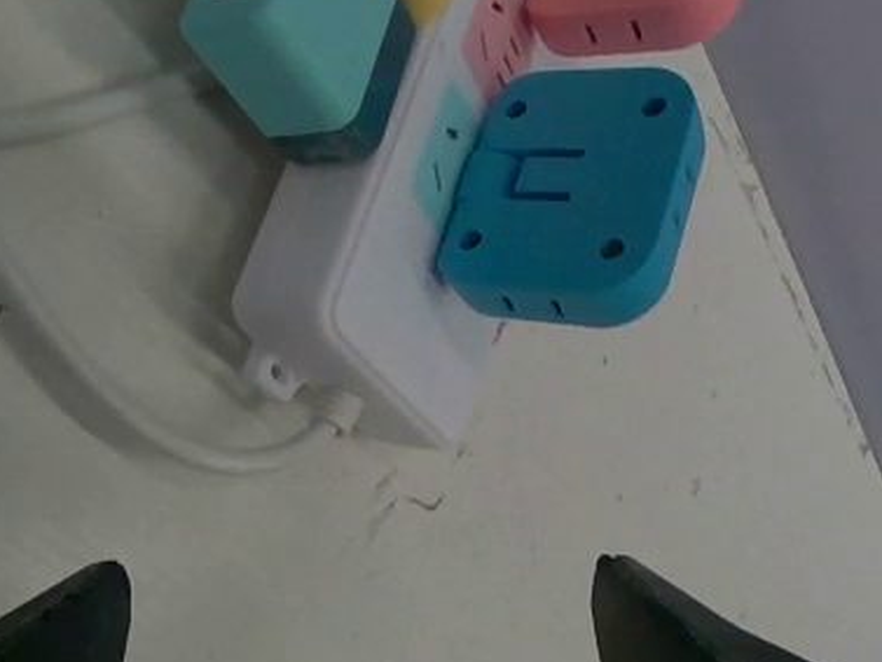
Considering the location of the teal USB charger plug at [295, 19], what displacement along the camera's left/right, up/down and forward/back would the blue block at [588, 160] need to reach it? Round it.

0.06 meters to the left, then 0.01 meters up, then 0.04 meters back

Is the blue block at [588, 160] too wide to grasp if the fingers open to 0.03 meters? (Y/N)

Y

